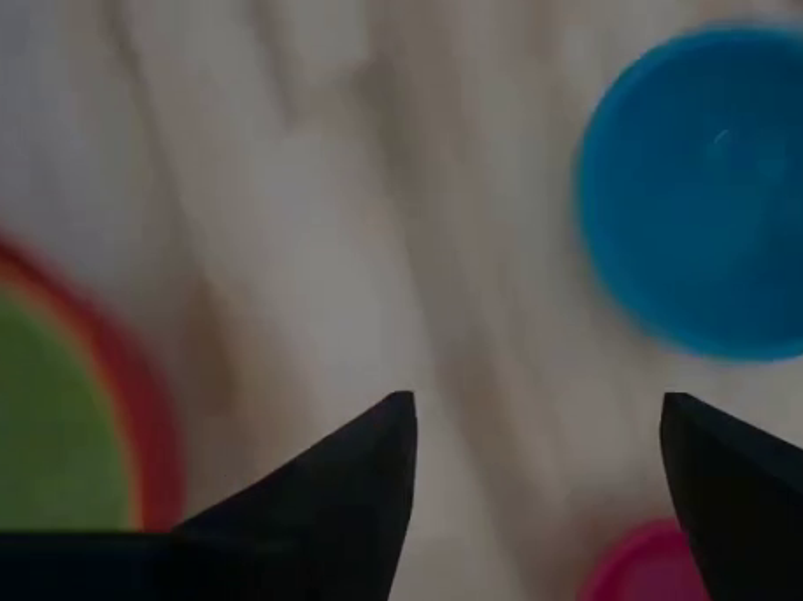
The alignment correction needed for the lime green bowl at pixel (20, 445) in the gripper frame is 0.233m left and 0.097m down.
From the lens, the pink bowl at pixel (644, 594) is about 0.283m away.
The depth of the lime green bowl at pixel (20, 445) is 0.271m.
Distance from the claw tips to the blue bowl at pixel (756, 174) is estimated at 0.235m.
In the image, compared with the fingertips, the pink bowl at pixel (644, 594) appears lower.
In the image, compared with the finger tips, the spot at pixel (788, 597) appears lower.
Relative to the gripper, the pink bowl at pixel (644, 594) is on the right.
